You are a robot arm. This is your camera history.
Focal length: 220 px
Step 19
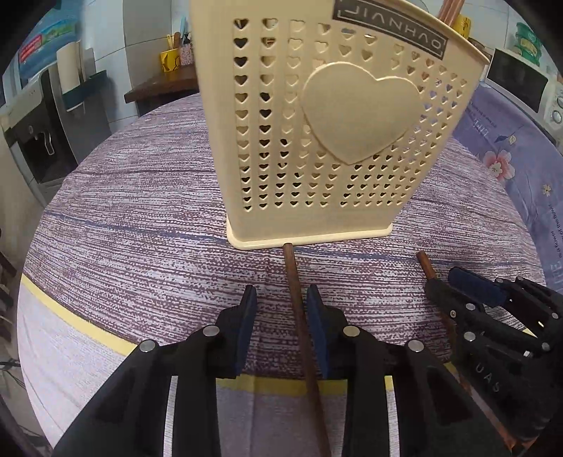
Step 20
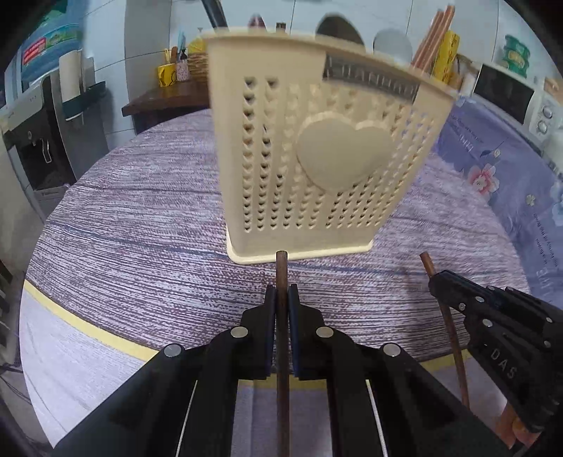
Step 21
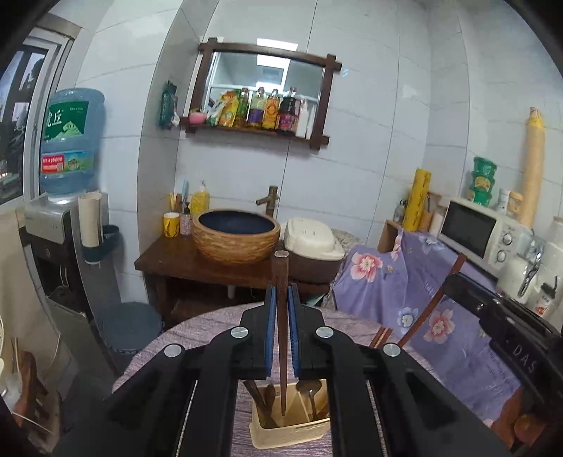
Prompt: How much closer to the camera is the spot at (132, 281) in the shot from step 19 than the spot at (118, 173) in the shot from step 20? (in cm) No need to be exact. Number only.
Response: 10

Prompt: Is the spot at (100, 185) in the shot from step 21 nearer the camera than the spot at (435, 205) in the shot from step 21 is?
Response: Yes.

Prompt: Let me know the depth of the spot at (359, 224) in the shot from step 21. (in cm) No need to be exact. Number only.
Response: 126

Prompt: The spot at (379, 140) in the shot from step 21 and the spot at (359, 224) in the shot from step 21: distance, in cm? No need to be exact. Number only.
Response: 53

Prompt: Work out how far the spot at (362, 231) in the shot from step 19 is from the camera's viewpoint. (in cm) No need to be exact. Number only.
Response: 16

